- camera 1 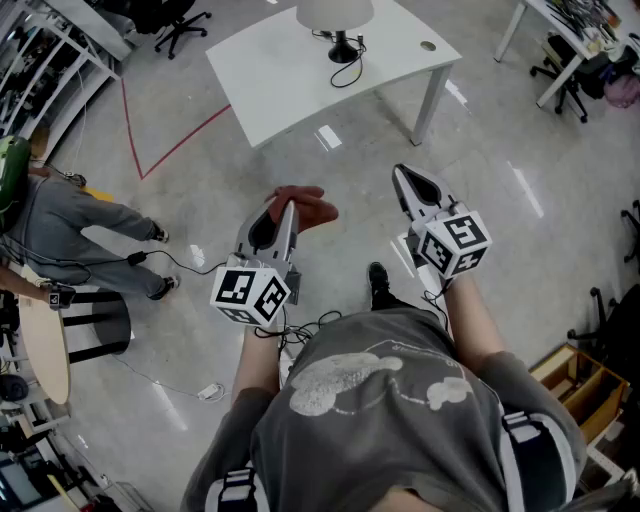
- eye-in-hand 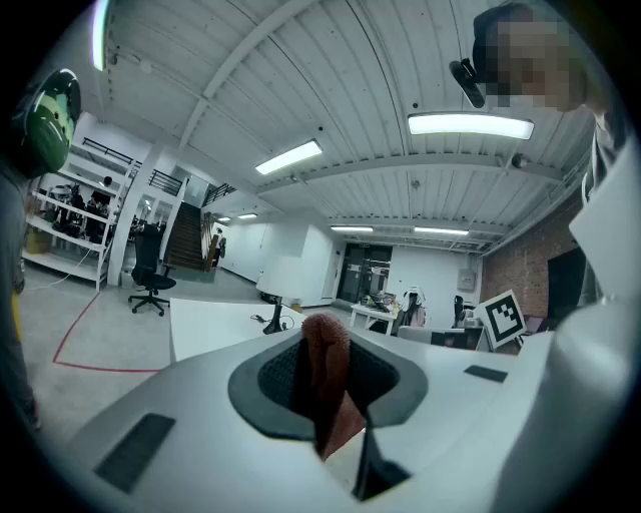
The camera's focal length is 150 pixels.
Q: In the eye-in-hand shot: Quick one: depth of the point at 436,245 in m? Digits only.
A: 4.13
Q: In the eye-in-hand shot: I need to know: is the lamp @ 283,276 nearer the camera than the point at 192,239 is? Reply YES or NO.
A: YES
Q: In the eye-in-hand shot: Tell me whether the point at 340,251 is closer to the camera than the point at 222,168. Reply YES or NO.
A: NO
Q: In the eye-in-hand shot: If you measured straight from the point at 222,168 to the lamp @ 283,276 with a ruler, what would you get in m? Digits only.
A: 3.61
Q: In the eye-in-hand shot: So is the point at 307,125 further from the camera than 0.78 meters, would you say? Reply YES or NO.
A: YES
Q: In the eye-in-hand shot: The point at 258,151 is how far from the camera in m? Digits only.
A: 2.28
